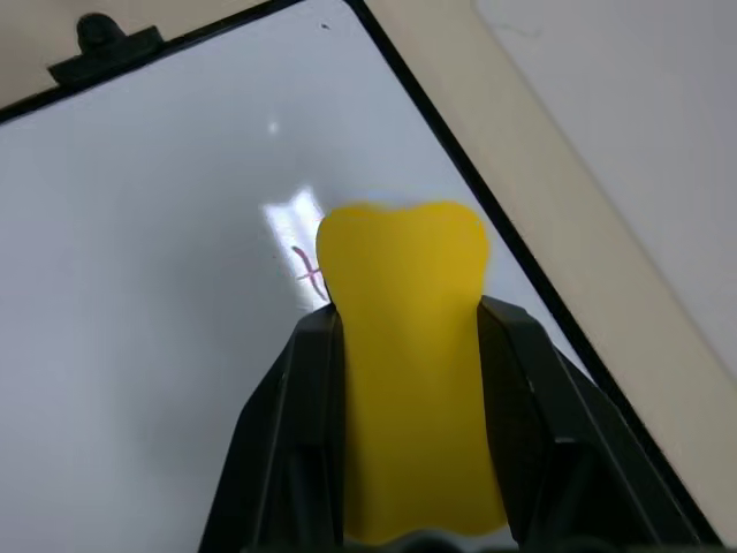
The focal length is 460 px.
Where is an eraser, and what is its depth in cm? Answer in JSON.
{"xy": [410, 370], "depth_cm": 8.8}
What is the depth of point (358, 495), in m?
0.082
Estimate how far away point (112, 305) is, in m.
0.117
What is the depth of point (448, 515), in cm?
8.2
